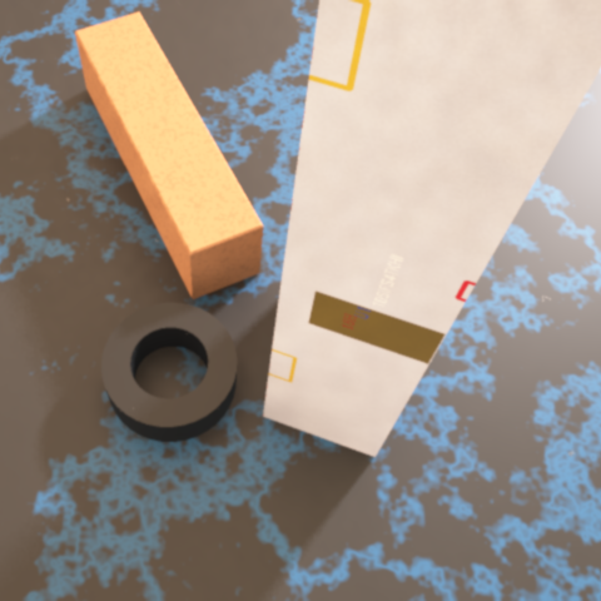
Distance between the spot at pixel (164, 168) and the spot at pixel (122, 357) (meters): 0.085
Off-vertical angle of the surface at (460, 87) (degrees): 0
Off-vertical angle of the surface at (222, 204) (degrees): 90
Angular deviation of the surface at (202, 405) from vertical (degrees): 90
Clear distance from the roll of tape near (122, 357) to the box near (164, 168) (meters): 0.012
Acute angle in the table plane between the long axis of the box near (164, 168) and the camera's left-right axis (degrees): 63
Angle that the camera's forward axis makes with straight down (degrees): 29
